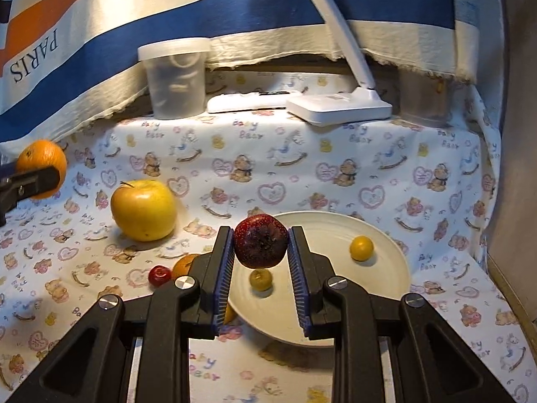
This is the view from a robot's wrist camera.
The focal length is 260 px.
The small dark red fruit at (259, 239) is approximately 1.0 inches in width.
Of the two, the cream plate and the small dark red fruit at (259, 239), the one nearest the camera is the small dark red fruit.
